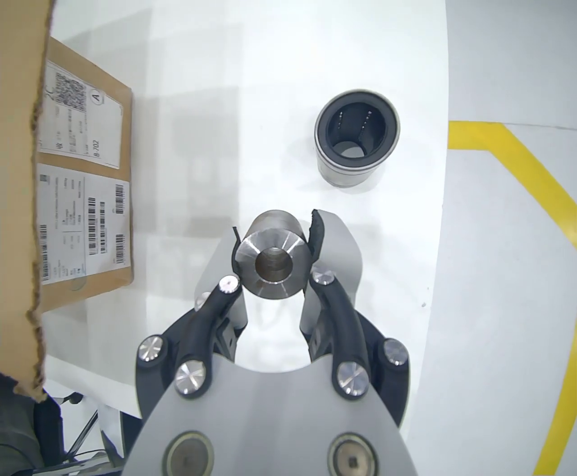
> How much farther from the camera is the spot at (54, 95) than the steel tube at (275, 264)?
6.0 cm
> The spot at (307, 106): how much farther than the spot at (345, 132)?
3.0 cm
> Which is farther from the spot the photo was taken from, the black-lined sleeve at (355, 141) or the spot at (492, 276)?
the spot at (492, 276)
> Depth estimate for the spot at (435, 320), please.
71.0 cm
